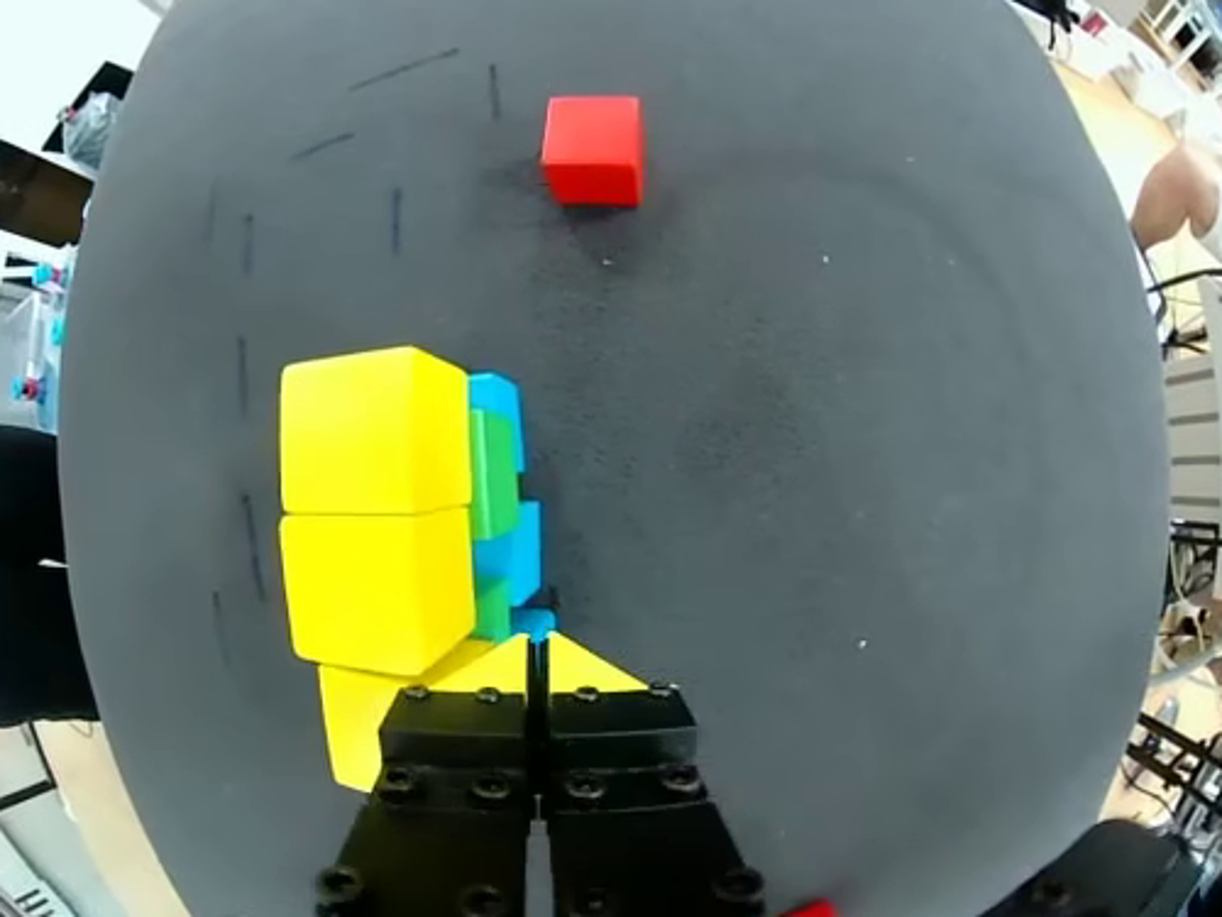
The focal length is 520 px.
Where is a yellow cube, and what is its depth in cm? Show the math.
Pixel: (372, 421)
Endpoints: (375, 350), (375, 512)
Size in pixels = 512 - 350 = 162 px
Actual size ≈ 2.9 cm
Distance = focal length × actual size / size in pixels = 520 × 2.9 / 162 = 9.3 cm
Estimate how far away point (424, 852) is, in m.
0.049
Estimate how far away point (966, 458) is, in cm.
13.9
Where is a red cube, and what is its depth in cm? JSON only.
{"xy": [590, 133], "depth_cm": 14.4}
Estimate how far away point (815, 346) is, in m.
0.154
